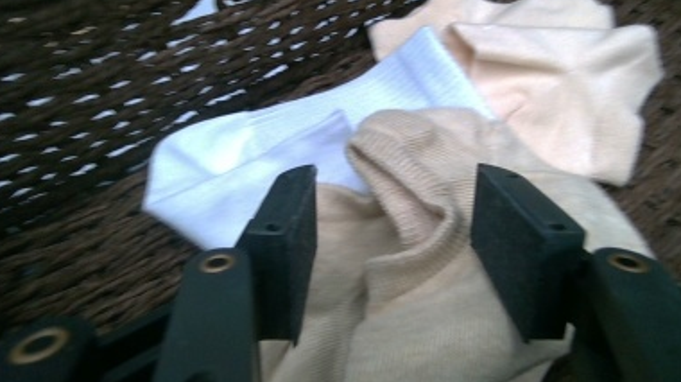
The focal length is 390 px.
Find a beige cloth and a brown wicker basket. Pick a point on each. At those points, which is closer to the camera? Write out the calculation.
Beige cloth: pixel (565, 70), depth: about 17.3 cm
Brown wicker basket: pixel (99, 76), depth: about 15.1 cm
Comparison: 15.1 < 17.3
Closer to the camera: brown wicker basket
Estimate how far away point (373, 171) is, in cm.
11.3
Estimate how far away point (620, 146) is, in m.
0.163
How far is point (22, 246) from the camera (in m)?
0.168
